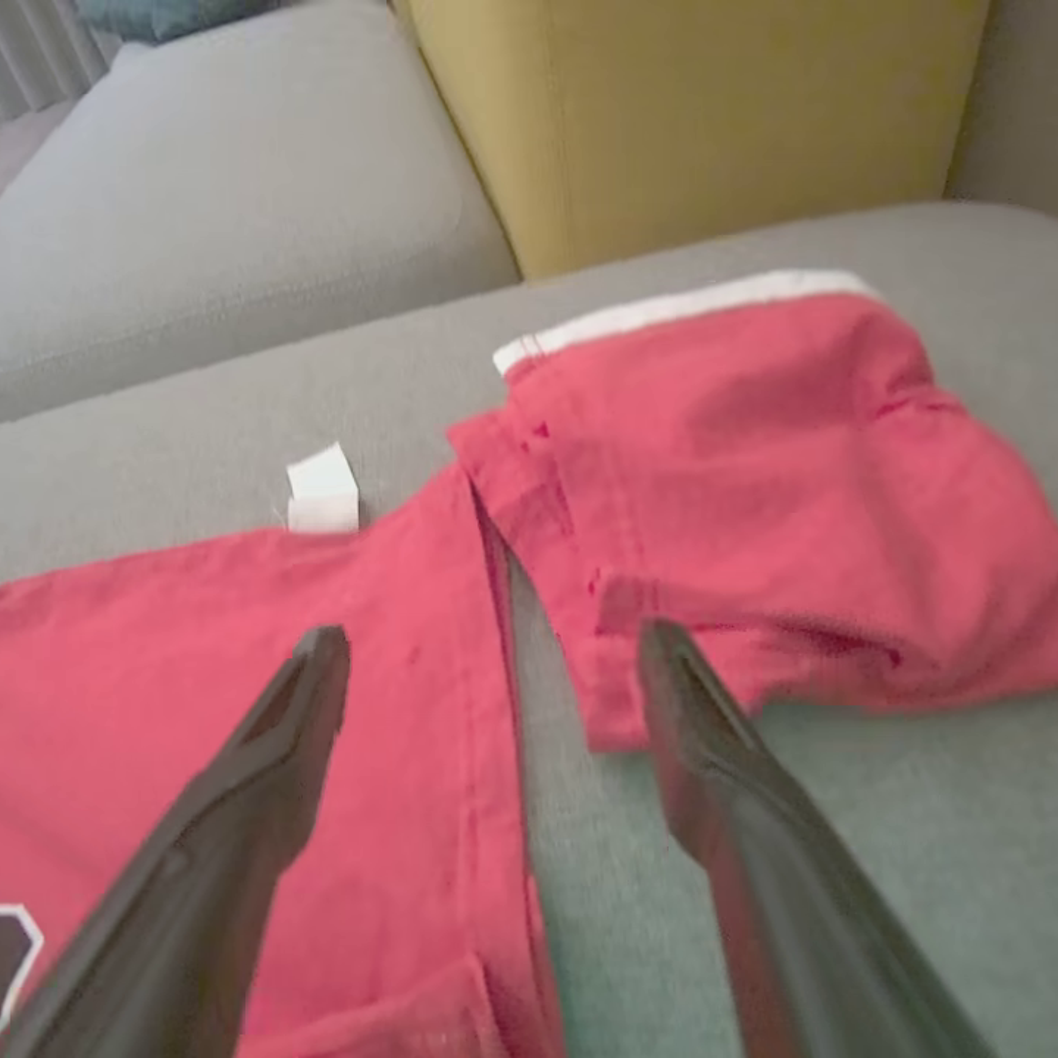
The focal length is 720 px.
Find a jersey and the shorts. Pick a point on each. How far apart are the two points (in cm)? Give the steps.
Jersey: at (130, 707), depth ≈ 23.8 cm
Shorts: at (804, 485), depth ≈ 20.1 cm
Difference across the image ≈ 21.7 cm
Depth difference = 23.8 - 20.1 = 3.7 cm
Total distance = √(difference across the image² + depth difference²) = √(21.7² + 3.7²) = 22.0 cm
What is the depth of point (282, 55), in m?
0.973
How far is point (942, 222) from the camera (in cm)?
39.5
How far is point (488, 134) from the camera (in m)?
0.578
